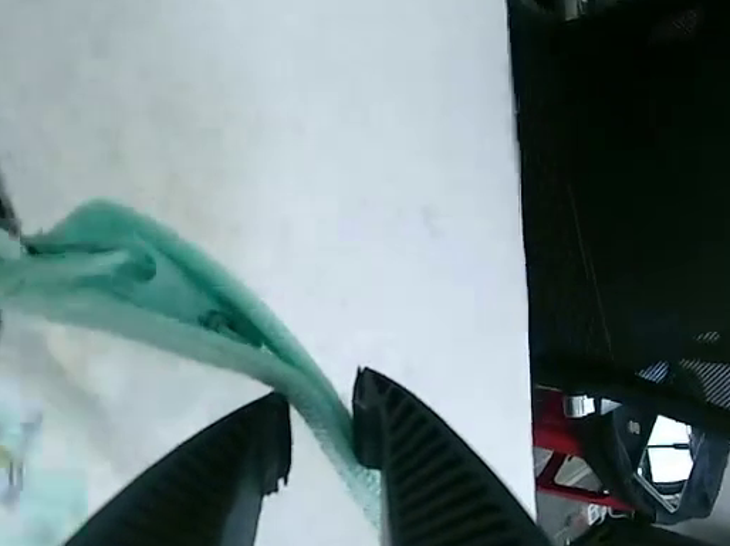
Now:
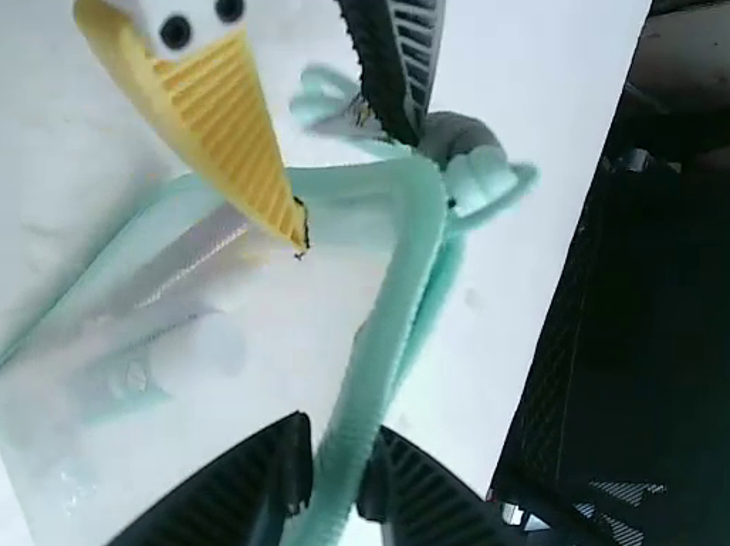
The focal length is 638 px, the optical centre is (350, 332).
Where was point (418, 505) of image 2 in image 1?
on the gripper
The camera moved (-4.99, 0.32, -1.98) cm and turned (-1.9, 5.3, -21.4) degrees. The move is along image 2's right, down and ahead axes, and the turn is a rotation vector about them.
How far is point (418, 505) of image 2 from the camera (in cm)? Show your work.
Match in image 1: it moves with the camera, so can't triangulate
Estimated depth ≈ 10.2 cm
